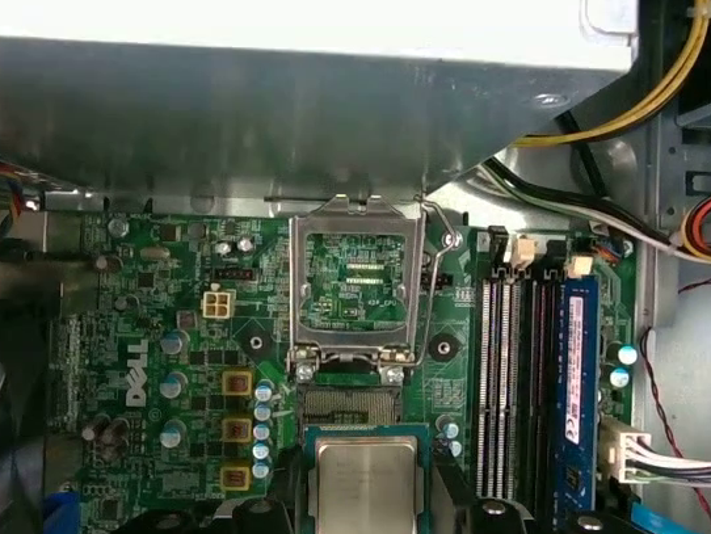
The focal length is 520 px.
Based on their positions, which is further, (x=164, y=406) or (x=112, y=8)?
(x=164, y=406)

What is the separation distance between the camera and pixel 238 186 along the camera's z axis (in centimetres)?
18.3

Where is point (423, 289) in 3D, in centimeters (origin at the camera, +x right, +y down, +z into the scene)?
(2.7, 0.9, 20.7)

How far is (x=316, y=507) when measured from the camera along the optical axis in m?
0.146

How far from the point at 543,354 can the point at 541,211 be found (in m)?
0.060

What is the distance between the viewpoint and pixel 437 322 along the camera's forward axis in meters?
0.211

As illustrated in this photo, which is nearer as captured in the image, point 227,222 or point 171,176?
point 171,176

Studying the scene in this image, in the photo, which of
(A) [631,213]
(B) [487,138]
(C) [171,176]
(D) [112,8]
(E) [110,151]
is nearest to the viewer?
(D) [112,8]

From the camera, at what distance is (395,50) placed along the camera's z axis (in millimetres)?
67

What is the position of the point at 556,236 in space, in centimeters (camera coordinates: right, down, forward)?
(8.3, -1.2, 21.6)

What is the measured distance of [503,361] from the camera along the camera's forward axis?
0.683 feet

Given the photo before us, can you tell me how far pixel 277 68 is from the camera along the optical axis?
2.86 inches

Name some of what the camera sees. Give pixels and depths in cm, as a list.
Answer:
- open socket (340, 404): 20.5 cm
- cpu (367, 492): 14.7 cm

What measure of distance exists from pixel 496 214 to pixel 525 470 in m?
0.105

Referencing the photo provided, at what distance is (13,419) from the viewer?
14.3 centimetres

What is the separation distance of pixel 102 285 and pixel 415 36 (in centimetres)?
17.5

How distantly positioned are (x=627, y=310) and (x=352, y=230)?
122 millimetres

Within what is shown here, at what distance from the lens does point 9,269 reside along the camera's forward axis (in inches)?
6.51
